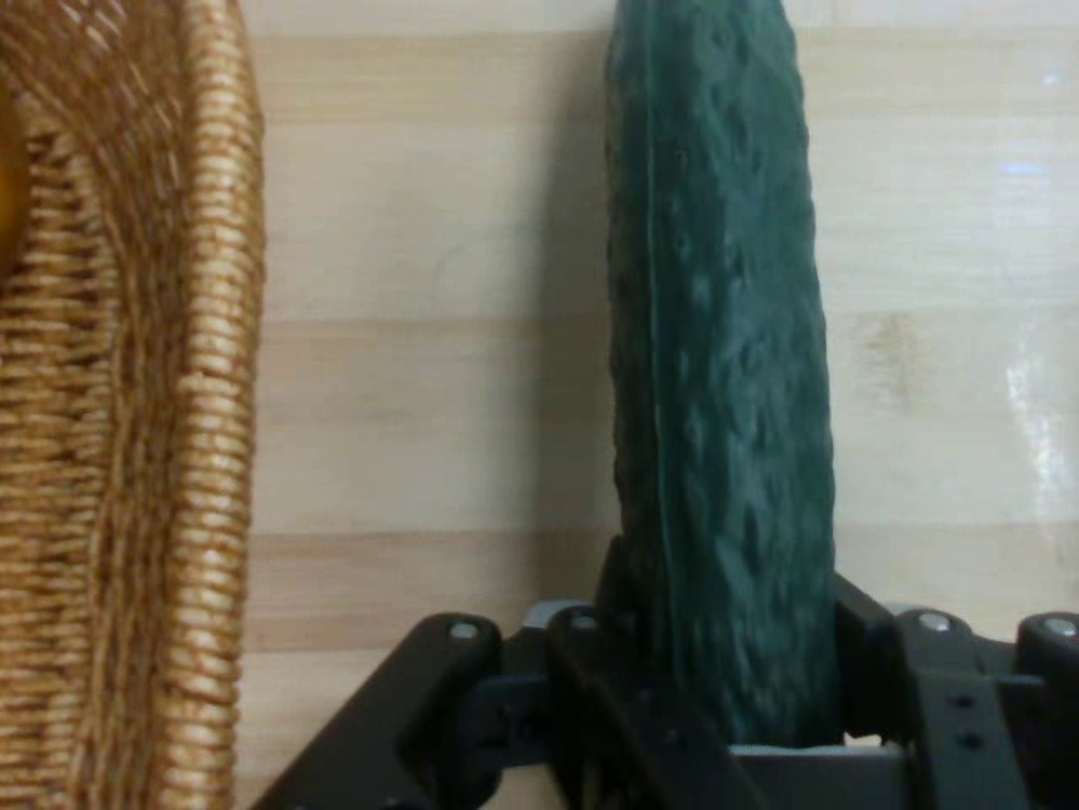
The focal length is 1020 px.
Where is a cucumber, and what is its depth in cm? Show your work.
Pixel: (725, 481)
Opposite edges: (613, 377), (827, 367)
Size in pixels = sqrt((827 - 613)**2 + (377 - 367)**2) = 214 px
Actual size ~ 3.2 cm
Depth = focal length * actual size / size in pixels = 1020 * 3.2 / 214 = 15.3 cm
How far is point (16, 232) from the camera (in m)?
0.200
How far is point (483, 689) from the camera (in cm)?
13.0
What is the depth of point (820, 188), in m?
0.238
